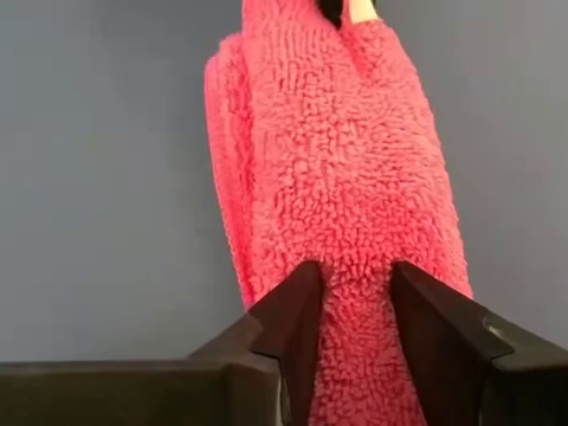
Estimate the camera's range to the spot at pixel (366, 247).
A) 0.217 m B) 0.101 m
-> B) 0.101 m
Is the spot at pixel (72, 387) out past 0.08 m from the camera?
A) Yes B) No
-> B) No
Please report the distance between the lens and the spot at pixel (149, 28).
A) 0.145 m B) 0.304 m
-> A) 0.145 m
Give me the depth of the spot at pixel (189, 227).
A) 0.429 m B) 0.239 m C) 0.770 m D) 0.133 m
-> D) 0.133 m
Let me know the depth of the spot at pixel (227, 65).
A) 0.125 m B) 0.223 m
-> A) 0.125 m
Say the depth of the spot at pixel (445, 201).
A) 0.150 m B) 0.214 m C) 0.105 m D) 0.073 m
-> C) 0.105 m
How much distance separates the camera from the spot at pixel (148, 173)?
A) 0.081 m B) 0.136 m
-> B) 0.136 m
